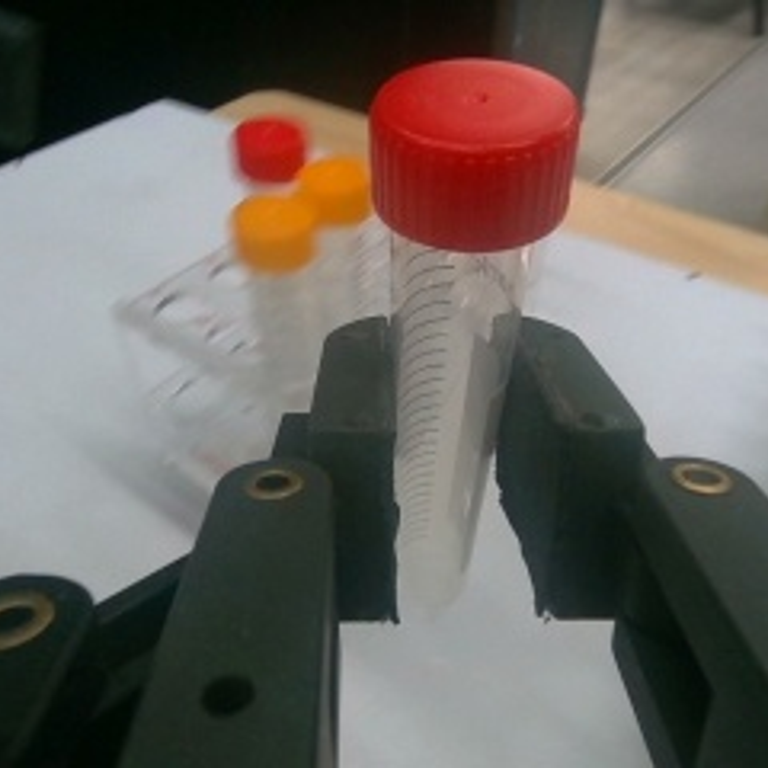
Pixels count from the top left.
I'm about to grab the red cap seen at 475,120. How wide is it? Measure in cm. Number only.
1.9
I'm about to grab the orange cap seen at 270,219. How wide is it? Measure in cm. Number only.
1.9
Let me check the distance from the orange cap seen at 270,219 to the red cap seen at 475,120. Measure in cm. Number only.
11.1
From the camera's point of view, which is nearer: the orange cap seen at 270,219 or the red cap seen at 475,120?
red cap
